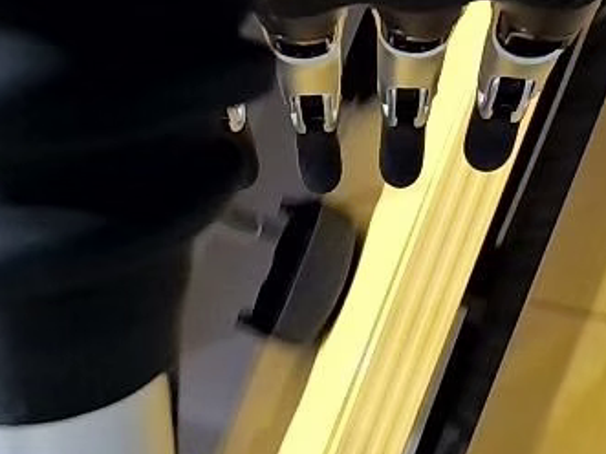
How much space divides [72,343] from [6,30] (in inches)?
1.30

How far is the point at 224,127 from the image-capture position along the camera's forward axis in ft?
0.223

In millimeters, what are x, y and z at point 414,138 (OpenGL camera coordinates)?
(35, 27, -179)

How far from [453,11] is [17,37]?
10.2 cm

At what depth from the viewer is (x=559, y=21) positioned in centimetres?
10.7

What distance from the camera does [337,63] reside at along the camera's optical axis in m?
0.157

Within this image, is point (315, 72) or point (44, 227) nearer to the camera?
point (44, 227)

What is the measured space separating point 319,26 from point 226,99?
0.266 ft

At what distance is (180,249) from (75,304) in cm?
1.2

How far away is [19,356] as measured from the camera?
67 millimetres

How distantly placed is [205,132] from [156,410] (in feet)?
0.123

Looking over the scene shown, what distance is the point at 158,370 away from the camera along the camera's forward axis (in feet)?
0.244

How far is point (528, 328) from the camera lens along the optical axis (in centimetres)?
63.9

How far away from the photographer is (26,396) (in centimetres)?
7.0

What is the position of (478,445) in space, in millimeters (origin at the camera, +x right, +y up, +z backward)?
(210, -263, -656)

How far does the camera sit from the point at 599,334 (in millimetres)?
546

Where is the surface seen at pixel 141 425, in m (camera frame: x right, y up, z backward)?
(-0.021, -0.026, -0.076)

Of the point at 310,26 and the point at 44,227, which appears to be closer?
the point at 44,227

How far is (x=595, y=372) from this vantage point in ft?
1.749

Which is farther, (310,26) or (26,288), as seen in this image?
(310,26)

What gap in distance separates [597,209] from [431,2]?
598 mm
